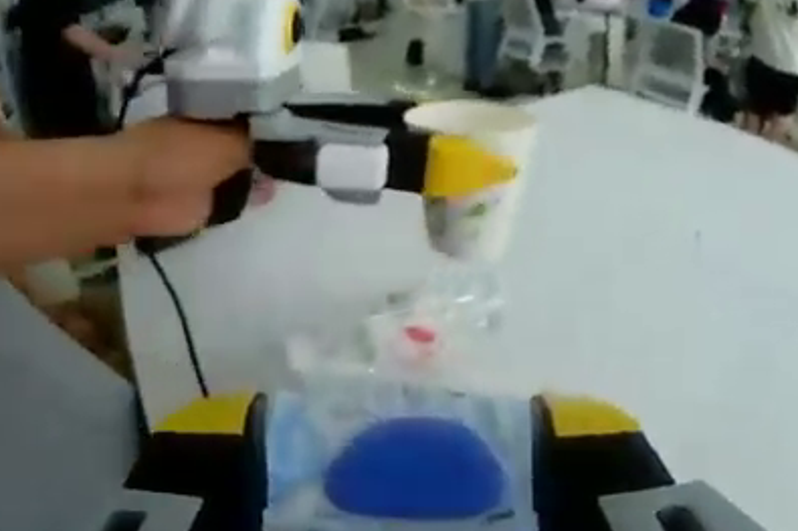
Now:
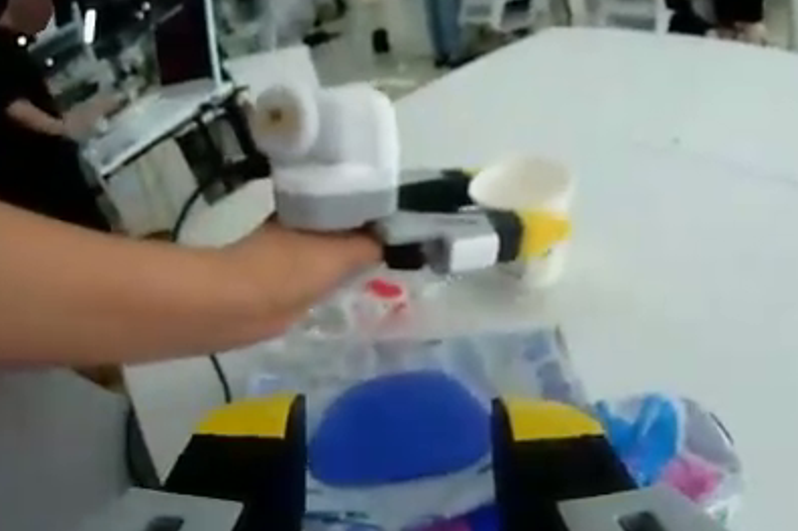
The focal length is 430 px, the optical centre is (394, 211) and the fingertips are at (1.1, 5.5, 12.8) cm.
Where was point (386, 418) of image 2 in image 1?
[406, 458]
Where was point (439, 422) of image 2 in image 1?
[454, 470]
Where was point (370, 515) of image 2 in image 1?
out of view
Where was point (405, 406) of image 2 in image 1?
[424, 450]
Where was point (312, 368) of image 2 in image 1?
[339, 395]
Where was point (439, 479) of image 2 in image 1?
[449, 521]
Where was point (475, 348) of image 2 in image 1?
[496, 409]
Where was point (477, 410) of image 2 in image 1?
[491, 464]
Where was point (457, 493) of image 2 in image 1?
out of view
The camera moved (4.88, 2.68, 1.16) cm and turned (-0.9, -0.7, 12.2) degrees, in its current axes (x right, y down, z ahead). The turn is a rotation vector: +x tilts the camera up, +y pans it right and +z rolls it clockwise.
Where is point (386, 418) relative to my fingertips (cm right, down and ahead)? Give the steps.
Same point in image 1: (406, 458)
Lens distortion: too large to triangulate
Depth by eye ~ 23.1 cm
Right of the camera ~ -0.4 cm
Down from the camera ~ 12.2 cm
Offset = (right, down, depth) - fingertips = (-0.4, 12.2, 23.1) - (1.1, 5.5, 12.8) = (-1.5, 6.7, 10.3) cm
Between the fingers? no
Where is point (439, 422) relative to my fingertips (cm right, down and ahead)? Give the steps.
Same point in image 1: (454, 470)
Lens distortion: too large to triangulate
Depth by eye ~ 21.8 cm
Right of the camera ~ 2.5 cm
Down from the camera ~ 11.8 cm
Offset = (right, down, depth) - fingertips = (2.5, 11.8, 21.8) - (1.1, 5.5, 12.8) = (1.4, 6.3, 9.0) cm
Between the fingers? no
